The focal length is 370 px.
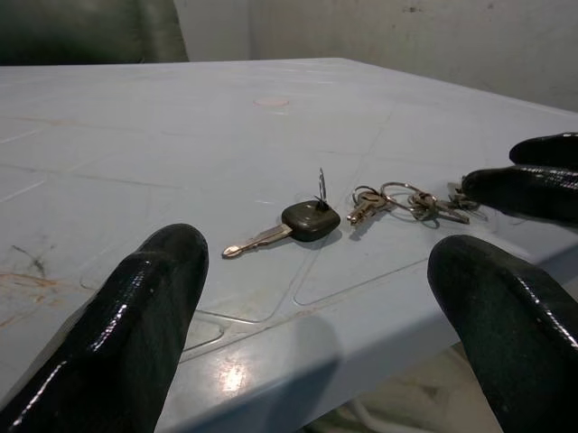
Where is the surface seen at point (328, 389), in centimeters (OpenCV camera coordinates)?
(1.5, 7.3, 15.4)

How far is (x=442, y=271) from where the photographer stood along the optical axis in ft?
0.32

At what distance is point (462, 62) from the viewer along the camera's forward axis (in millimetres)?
875

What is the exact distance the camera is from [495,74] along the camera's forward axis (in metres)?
0.84

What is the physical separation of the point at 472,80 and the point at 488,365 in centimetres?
94.8

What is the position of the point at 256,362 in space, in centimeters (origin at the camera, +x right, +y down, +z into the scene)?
(-1.5, 5.9, 14.8)

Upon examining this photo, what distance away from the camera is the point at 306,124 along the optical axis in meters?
0.44

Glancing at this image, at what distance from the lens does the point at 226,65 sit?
2.641 ft

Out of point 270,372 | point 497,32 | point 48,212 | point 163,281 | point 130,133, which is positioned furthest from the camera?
point 497,32

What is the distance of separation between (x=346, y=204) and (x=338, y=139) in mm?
149

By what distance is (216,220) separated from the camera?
0.24m

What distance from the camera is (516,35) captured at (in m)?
0.82

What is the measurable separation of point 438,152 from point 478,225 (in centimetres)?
13.9

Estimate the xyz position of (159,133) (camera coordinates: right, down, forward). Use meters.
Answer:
(-0.142, -0.088, 0.394)

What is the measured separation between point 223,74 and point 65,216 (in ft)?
1.79

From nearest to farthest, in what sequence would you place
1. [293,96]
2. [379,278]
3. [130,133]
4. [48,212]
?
[379,278], [48,212], [130,133], [293,96]

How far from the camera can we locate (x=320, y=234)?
0.741ft

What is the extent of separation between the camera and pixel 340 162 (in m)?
0.33

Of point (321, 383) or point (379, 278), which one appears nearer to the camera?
point (321, 383)

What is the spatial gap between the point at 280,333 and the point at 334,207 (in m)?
0.12

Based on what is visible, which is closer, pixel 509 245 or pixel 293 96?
pixel 509 245

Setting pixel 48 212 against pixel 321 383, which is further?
pixel 48 212

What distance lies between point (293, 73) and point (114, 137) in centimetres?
47.2
